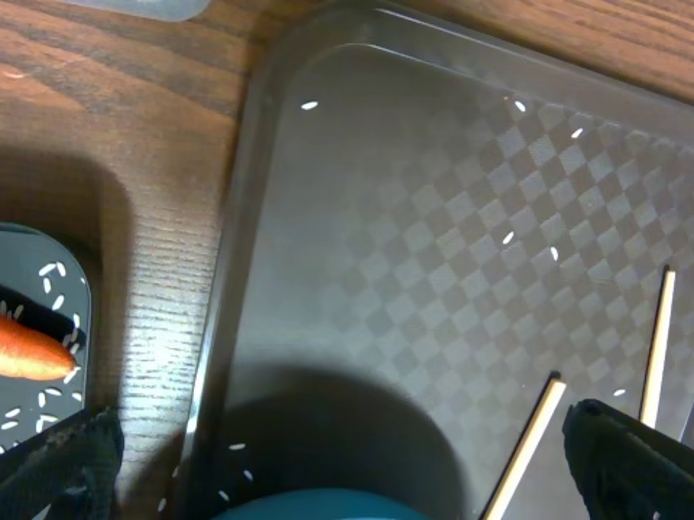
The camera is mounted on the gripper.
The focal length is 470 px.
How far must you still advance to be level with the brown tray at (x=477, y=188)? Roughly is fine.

~6 in.

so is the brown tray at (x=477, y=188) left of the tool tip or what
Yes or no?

No.

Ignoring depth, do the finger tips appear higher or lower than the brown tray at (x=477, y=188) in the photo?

Lower.

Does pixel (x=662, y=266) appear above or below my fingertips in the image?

Above.

